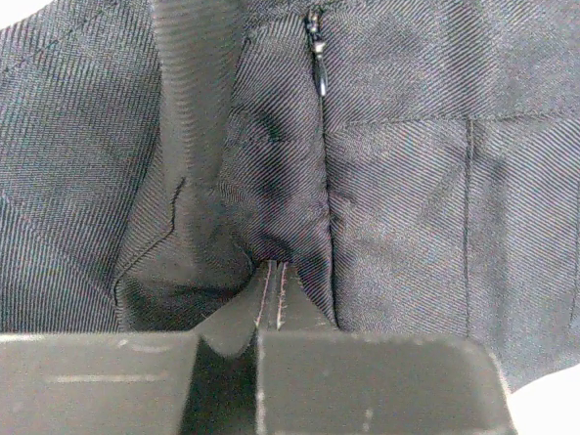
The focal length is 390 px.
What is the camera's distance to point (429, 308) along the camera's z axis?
0.16 m

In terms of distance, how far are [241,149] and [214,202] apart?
20 mm

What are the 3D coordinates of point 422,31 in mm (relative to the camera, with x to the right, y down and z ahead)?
(43, -60, 125)

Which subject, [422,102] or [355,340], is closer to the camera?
[355,340]

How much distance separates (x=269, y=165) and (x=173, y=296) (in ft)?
0.18

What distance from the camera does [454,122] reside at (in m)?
0.14

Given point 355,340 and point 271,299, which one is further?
point 271,299

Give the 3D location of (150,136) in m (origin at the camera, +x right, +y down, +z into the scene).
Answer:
(-0.043, -0.025, 0.118)

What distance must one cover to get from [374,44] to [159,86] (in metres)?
0.07

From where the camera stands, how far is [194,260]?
12.6cm

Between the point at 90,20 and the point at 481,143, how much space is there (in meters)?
0.13

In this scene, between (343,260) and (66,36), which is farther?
(343,260)

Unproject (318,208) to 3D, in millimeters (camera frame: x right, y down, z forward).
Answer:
(10, -3, 137)

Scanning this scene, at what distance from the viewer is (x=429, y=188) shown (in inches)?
5.66

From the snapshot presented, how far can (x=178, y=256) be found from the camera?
0.12m

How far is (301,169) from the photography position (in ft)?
0.42

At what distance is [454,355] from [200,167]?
0.10 meters

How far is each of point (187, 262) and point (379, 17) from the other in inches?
3.90

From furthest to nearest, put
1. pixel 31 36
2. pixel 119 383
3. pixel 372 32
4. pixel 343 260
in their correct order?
pixel 343 260
pixel 372 32
pixel 31 36
pixel 119 383

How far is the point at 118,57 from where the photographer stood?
10.7 cm

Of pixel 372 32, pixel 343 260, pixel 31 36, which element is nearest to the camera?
pixel 31 36

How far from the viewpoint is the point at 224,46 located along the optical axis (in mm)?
100

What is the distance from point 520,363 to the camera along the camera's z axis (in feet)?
0.65
